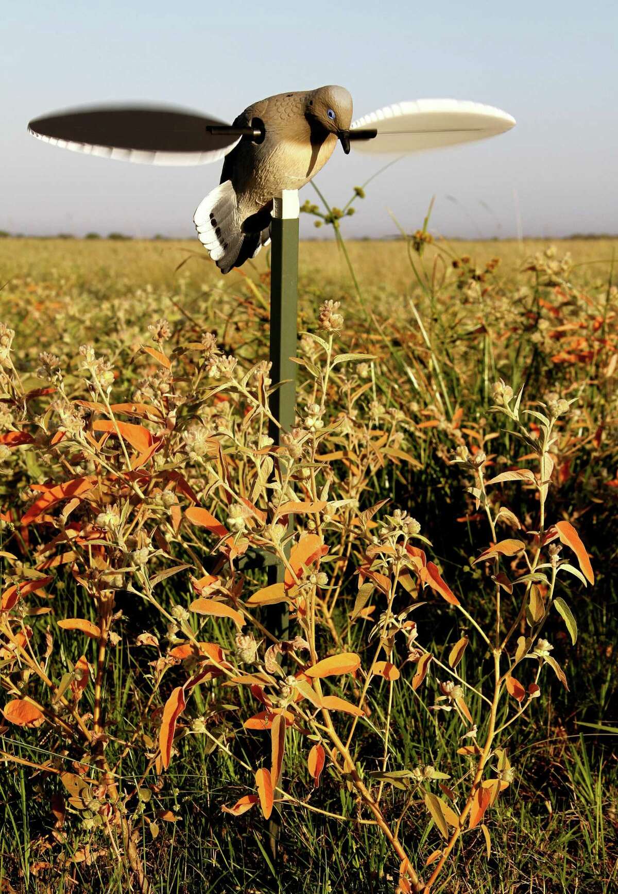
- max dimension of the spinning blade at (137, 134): 18.8 cm.
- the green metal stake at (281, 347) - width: 2.2 cm.
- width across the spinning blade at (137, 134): 5.0 cm.
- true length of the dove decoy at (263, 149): 42.1 cm.
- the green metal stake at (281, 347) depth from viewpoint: 96.4 cm.
